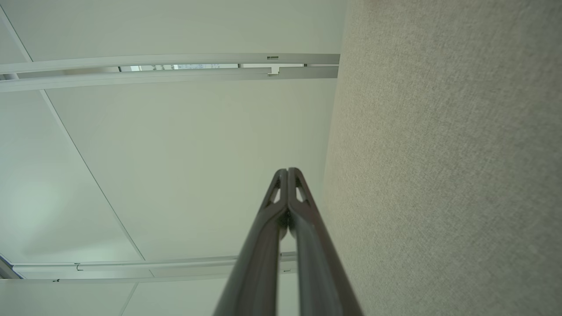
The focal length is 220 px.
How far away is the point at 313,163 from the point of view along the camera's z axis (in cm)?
91.0

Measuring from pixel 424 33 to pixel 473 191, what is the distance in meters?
0.128

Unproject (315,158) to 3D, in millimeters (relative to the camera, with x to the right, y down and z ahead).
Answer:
(147, 10, 898)

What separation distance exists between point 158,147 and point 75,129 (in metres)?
0.297

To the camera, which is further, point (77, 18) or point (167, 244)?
point (167, 244)

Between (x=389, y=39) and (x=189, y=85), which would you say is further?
(x=189, y=85)

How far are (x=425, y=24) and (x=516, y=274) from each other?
18.4 cm

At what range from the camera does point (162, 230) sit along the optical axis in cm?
107.2

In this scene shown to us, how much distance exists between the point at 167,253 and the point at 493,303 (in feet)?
4.426

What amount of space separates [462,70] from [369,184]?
167mm

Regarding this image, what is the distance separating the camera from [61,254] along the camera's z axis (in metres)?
1.124

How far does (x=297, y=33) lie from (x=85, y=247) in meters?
1.445

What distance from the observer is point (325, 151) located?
88.0 cm

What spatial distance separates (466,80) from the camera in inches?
5.46

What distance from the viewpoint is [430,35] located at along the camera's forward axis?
16.5 centimetres

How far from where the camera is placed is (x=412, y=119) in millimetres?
191

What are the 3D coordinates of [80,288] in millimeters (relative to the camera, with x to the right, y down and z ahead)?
(-1088, 725, 1124)

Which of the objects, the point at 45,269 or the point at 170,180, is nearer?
the point at 170,180

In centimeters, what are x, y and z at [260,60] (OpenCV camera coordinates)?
(-6.2, -30.7, 69.2)

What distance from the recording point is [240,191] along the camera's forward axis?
97.0 centimetres

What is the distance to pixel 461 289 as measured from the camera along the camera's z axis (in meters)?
0.154

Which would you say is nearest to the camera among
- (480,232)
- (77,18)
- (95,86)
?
(480,232)

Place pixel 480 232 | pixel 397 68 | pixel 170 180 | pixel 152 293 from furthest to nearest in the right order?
pixel 152 293, pixel 170 180, pixel 397 68, pixel 480 232
